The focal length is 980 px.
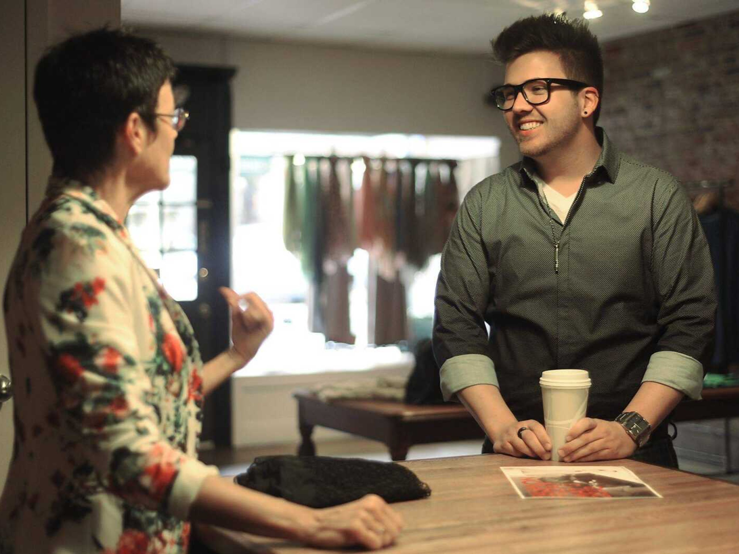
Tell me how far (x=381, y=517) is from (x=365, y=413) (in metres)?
3.49

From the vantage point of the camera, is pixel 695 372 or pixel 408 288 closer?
pixel 695 372

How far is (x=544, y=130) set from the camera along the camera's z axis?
7.43 ft

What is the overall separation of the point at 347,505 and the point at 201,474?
0.22 meters

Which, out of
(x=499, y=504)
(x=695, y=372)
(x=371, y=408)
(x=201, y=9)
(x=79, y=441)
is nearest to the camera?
(x=79, y=441)

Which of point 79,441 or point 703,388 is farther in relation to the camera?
point 703,388

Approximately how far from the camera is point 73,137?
1.46m

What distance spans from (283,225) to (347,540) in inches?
264

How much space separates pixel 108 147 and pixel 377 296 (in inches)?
273

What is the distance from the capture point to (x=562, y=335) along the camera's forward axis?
7.39ft

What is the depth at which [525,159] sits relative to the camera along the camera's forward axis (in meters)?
2.43

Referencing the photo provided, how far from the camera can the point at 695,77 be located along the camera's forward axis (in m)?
7.57

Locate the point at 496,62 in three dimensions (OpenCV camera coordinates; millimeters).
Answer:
(323, -542, 2468)

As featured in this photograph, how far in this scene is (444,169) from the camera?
866 centimetres

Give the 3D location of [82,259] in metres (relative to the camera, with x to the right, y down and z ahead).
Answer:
(-0.39, -0.02, 1.33)

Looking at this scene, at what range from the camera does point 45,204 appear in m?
1.43

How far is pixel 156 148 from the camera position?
1.51 m

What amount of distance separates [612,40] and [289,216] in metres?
3.14

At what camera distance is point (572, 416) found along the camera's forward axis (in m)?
2.00

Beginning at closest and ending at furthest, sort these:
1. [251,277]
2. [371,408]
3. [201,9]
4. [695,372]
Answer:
[695,372] → [371,408] → [201,9] → [251,277]

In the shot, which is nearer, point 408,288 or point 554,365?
point 554,365

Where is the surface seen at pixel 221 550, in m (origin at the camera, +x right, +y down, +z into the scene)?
(-0.23, 0.42, 1.51)

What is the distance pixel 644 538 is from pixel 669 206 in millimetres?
1025
